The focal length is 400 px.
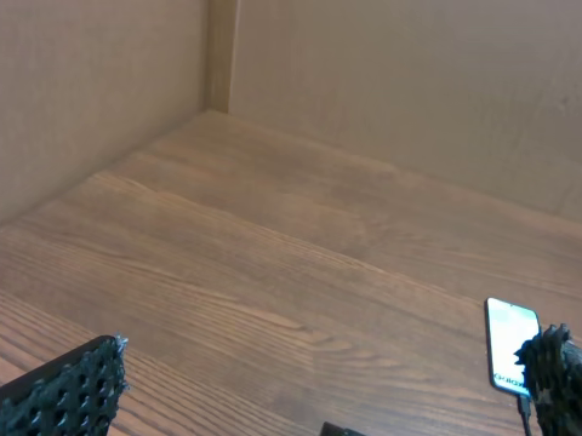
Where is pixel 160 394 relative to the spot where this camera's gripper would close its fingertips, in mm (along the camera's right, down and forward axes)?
(-141, 152, 325)

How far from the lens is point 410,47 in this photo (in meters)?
0.786

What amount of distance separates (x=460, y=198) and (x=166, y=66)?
2.245 feet

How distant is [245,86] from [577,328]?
83.2 centimetres

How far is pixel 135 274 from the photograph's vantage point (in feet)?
1.797

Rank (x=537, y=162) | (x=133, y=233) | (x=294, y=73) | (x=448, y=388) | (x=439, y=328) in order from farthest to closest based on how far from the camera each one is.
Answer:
(x=294, y=73)
(x=537, y=162)
(x=133, y=233)
(x=439, y=328)
(x=448, y=388)

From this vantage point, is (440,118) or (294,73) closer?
(440,118)

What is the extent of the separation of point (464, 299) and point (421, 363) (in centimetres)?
15.5

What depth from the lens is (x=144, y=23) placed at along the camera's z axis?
2.426 ft

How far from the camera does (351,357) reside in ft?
1.579

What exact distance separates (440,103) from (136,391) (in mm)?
753

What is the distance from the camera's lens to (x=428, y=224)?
2.411ft

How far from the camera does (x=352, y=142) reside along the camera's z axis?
0.932 meters

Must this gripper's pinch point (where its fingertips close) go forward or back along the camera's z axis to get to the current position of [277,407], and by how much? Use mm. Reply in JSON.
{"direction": "forward", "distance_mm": 328}

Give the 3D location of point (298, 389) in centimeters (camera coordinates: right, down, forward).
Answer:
(0.9, 19.3, 44.2)

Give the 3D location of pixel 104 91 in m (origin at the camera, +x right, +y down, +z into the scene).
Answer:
(-0.323, -0.221, 0.703)

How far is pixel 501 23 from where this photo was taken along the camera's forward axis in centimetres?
70.7

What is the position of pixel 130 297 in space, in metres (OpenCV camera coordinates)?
(-0.205, 0.102, 0.515)

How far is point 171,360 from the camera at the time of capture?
1.482ft

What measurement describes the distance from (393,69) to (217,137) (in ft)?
1.359

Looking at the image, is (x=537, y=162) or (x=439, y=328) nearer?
(x=439, y=328)

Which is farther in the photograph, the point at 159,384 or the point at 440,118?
the point at 440,118

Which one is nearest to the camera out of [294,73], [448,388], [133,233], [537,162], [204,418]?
[204,418]

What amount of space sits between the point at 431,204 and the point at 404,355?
1.292 ft

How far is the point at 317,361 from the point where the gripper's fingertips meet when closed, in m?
0.404

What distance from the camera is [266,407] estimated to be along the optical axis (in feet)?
1.382

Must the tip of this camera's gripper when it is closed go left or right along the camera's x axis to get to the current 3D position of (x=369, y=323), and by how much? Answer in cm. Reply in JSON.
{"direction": "right", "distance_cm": 10.2}
